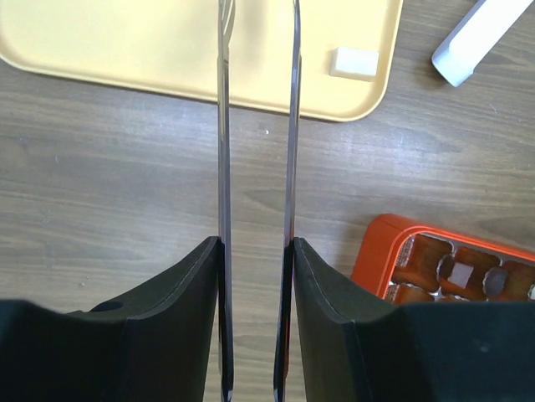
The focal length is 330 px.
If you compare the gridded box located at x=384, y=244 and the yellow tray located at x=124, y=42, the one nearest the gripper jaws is the gridded box.
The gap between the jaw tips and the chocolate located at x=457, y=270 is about 204 millimetres.
